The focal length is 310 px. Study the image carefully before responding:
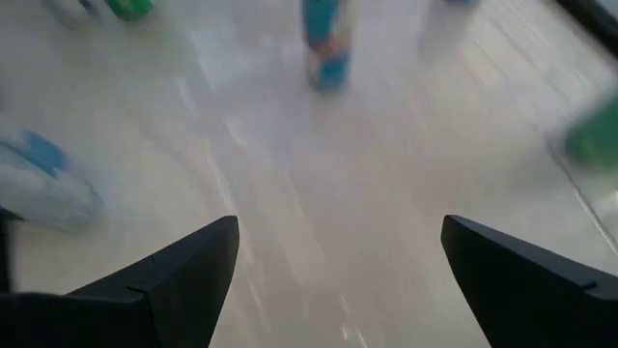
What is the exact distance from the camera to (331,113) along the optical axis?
0.373m

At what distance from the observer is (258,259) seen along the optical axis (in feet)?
1.041

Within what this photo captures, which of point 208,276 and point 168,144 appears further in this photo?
point 168,144

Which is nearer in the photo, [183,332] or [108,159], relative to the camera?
[183,332]

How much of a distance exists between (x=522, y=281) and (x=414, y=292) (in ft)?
0.833

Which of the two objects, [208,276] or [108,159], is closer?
[208,276]

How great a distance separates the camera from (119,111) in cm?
37.8

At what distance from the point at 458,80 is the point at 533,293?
1.220 ft

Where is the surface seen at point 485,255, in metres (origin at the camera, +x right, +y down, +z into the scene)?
(0.046, 0.022, 0.084)

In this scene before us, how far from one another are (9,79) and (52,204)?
237 mm

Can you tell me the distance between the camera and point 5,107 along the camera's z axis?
38.2 centimetres

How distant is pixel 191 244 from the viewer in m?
0.082

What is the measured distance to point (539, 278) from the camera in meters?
0.067

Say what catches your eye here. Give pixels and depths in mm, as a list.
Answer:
- blue can [325,43]: 313 mm

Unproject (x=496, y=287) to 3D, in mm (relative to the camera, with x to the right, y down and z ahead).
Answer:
(47, 29, 80)

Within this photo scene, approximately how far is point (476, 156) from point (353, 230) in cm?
16.3

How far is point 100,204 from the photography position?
0.339 metres

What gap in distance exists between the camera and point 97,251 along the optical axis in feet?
1.056
